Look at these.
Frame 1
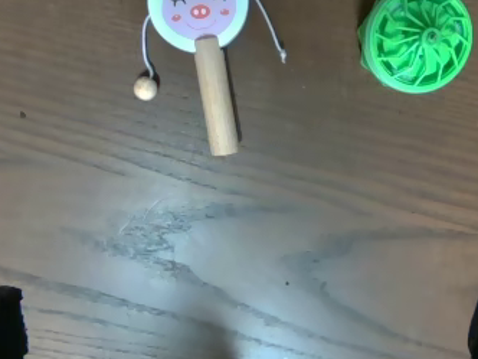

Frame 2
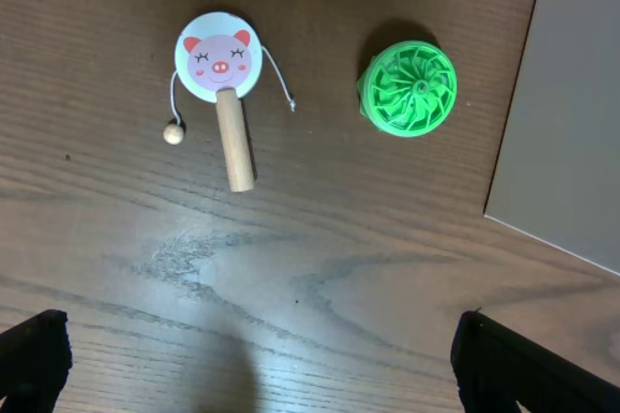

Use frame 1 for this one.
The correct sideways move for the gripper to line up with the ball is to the right.
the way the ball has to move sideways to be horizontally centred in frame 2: right.
